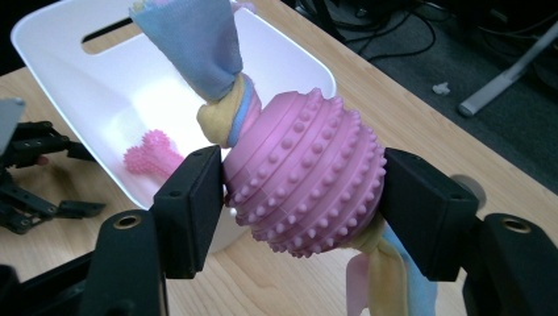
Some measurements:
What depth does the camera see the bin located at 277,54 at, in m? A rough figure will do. Close to 0.28 metres.
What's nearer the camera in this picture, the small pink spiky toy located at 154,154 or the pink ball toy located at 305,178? Pretty sure it's the pink ball toy.
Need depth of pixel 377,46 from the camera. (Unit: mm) Close to 1487 millimetres.
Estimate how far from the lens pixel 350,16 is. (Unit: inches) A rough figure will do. Roughly 62 inches.
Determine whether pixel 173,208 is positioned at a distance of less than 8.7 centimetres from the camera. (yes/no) yes
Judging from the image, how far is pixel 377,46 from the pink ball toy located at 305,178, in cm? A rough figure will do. Roughly 160 centimetres in a straight line.
